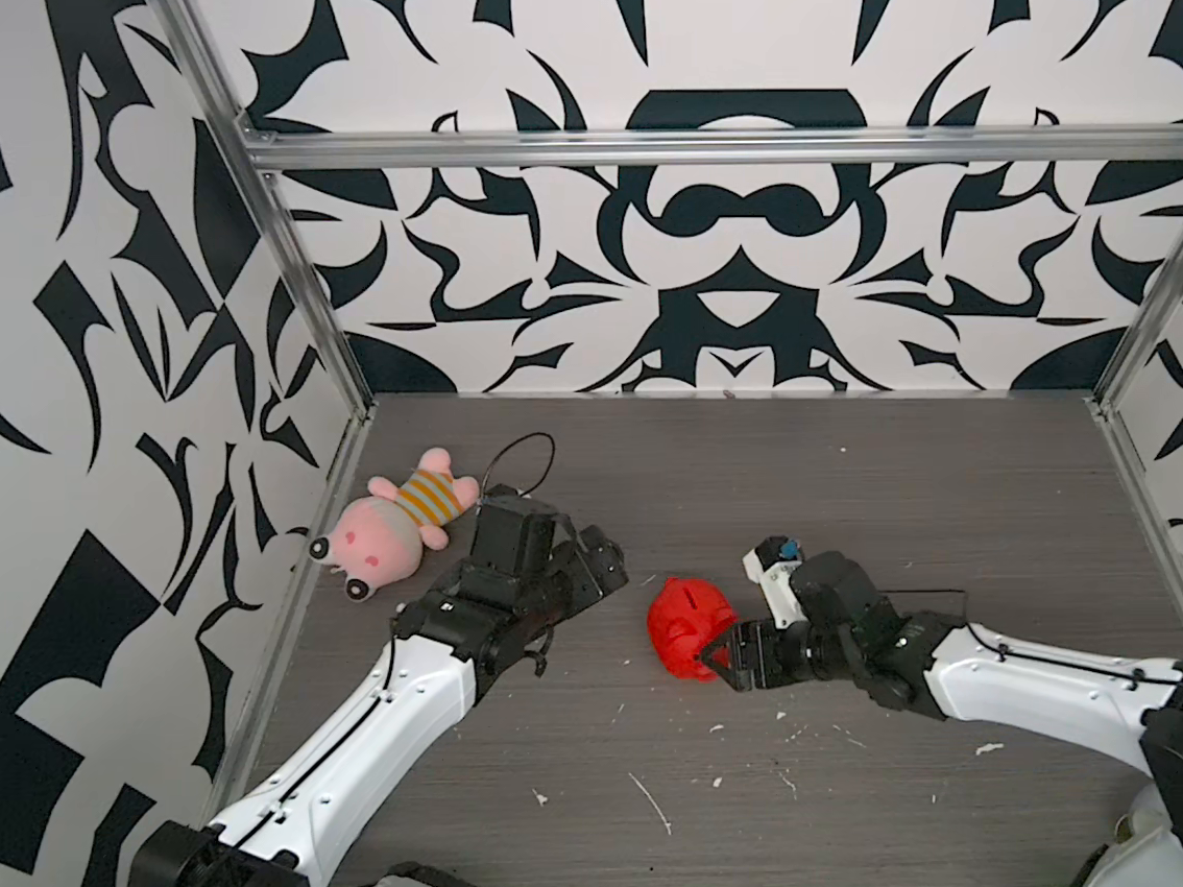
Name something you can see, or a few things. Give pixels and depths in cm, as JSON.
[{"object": "pink plush pig toy", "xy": [376, 540], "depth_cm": 96.8}]
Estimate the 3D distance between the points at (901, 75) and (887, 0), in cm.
8.2
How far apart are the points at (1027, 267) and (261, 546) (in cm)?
109.3
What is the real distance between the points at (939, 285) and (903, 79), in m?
0.30
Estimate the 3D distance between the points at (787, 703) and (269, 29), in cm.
94.4
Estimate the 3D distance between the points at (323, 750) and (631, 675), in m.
0.48
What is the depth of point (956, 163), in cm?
99.3
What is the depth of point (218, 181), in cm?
94.4
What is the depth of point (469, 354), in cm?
120.6
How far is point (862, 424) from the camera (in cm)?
124.1
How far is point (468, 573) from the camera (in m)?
0.64
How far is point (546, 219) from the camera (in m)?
1.05
